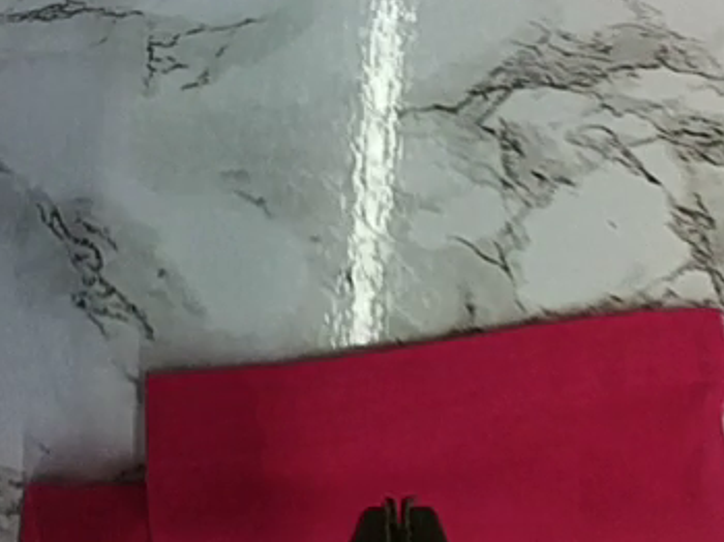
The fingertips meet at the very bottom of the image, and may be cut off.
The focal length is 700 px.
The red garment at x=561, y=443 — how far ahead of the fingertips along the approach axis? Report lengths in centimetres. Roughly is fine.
7 cm or so.
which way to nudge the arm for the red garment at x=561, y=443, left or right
I'm going with right.
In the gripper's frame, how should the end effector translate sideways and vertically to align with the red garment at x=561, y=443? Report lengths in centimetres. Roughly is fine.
Shift 5 cm to the right and 6 cm down.
